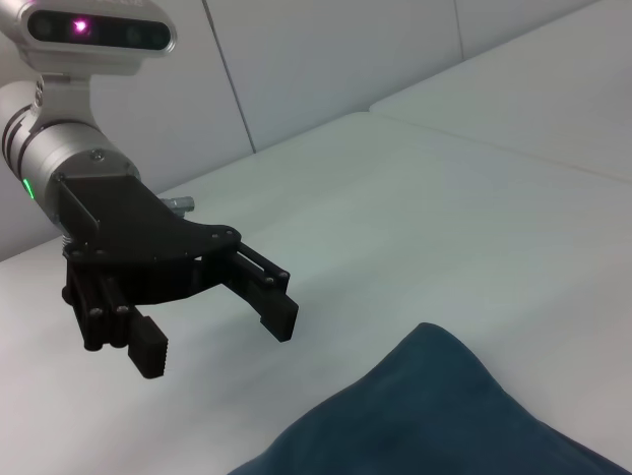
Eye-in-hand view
**Question:** Is the camera more than 20 centimeters away from the shirt at [445, 422]? Reply YES or NO.
**Answer:** YES

**Question:** the depth at pixel [106, 240]? Give it in cm.
**Answer:** 31.3

**Question:** Pixel [322, 44] is how far from the camera? Give it in cm.
**Answer:** 89.9

**Question:** Could you work out the distance between the shirt at [445, 422] and pixel [106, 240]? Give it in cm.
**Answer:** 20.4

**Question:** What is the distance between the camera and pixel [196, 454]? Give it in cm.
**Answer:** 39.8

**Question:** Can you tell me which is farther away, pixel [235, 185] or pixel [436, 66]?
**Answer:** pixel [436, 66]

**Question:** Which is farther out, pixel [147, 407] or pixel [380, 92]?
**Answer:** pixel [380, 92]

**Question:** How far do you reckon pixel [436, 66] is from pixel [196, 454]? Give it in cm.
**Answer:** 76.9

